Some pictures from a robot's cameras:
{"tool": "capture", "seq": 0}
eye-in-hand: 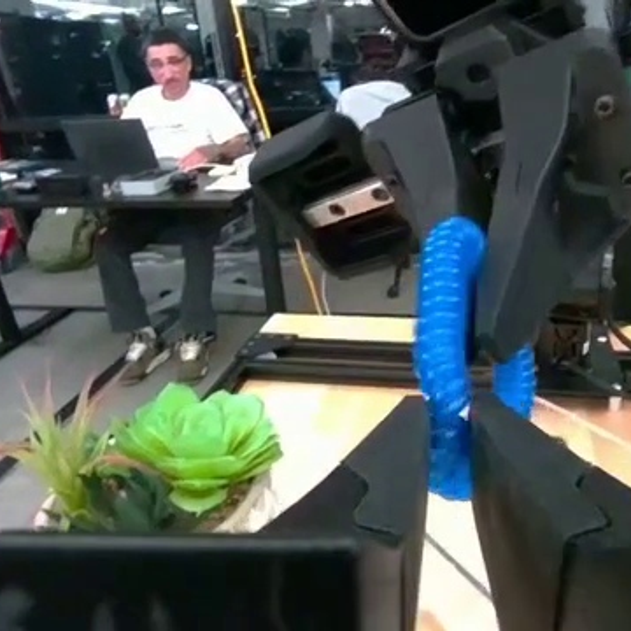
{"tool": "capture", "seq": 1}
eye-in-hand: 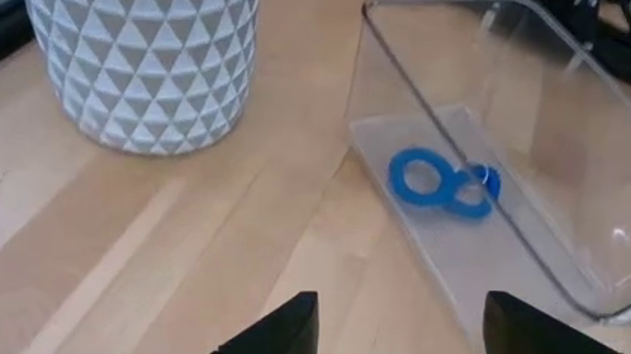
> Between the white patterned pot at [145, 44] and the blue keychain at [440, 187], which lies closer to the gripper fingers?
The white patterned pot
